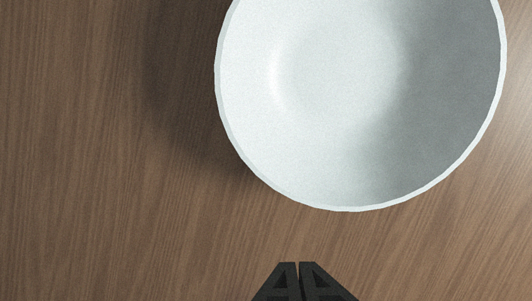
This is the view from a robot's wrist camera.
Operator: How far across, left or right, is the bowl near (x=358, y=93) from the jaws? Tell me briefly.
Robot: Best guess: 5.0 cm to the right.
Operator: How far across, left or right, is point (x=236, y=236) from the jaws? Tell me briefly.
Robot: Best guess: 2.7 cm to the left.
Operator: How far across, left or right, is point (x=141, y=216) from the jaws? Tell me briefly.
Robot: Best guess: 9.1 cm to the left.
Operator: How far across, left or right, is point (x=420, y=277) from the jaws? Tell me briefly.
Robot: Best guess: 10.5 cm to the right.
Operator: Along the approach direction, how far must the gripper still advance to reach the bowl? Tell me briefly.
Robot: The bowl is 13.4 cm ahead.
Operator: Estimate how much forward motion is left before the fingertips draw level with point (x=420, y=277). Tell me briefly.
Robot: Point (x=420, y=277) is 14.1 cm ahead.
